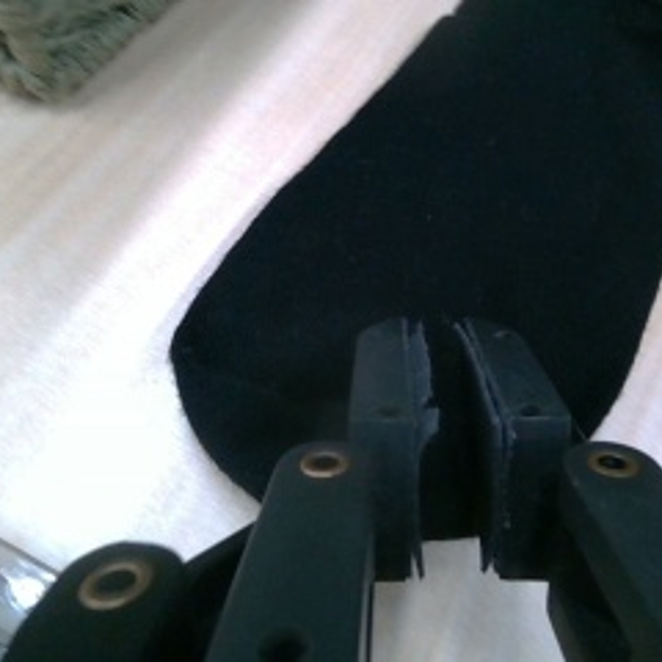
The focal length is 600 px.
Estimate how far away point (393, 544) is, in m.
0.07
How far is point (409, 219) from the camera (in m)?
0.12
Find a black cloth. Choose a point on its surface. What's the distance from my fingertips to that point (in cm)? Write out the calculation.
Where the fingertips would meet: pixel (429, 371), depth ≈ 11.4 cm
Black cloth: pixel (489, 202), depth ≈ 12.5 cm
Forward = object depth − fingertip depth = 12.5 − 11.4 = 1.1 cm
Right of the fingertips ≈ 1.3 cm
Down from the fingertips ≈ -3.4 cm
Distance = √(forward² + right² + down²) = √(1.1² + 1.3² + (-3.4)²) = 3.8 cm
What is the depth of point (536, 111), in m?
0.15
